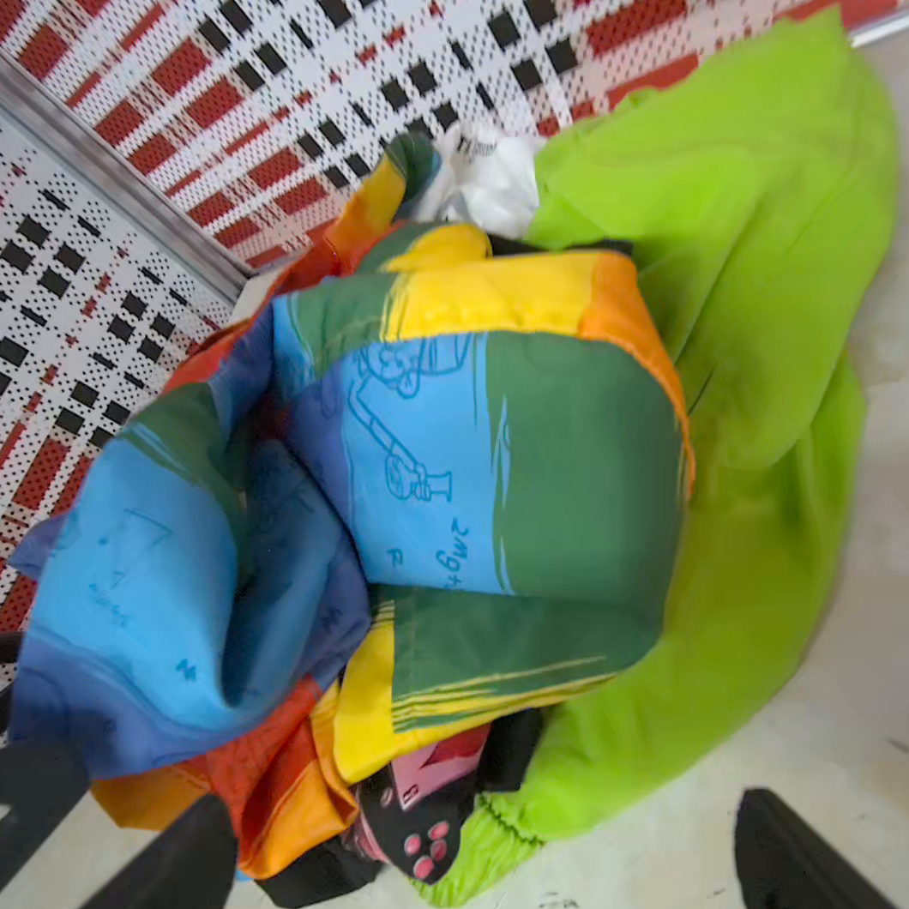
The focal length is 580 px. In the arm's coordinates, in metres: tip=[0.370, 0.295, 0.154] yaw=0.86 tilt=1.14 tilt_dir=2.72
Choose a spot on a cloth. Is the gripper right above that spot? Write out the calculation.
Cloth: pixel (753, 310)
Where the gripper would land: (711, 872)
Offset right in the picture ≈ 0.068 m
Offset up in the picture ≈ 0.165 m
Picture right, in the arm's axes = (cos(yaw), sin(yaw)) = (cos(0.86), sin(0.86)) = (0.652, 0.758)
Picture up, in the arm's axes = (-sin(yaw), cos(yaw)) = (-0.758, 0.652)
Move = offset right · picture right + offset up · picture up = 0.068 · (0.652, 0.758) + 0.165 · (-0.758, 0.652) = (-0.081, 0.159) m
New position = tip + move = (0.370, 0.295) + (-0.081, 0.159) = (0.289, 0.454) m
Length of the move = √((-0.081)² + 0.159²) = 0.178 m
Lined up (within 0.02 m)? 0.178 ≥ 0.02, so no
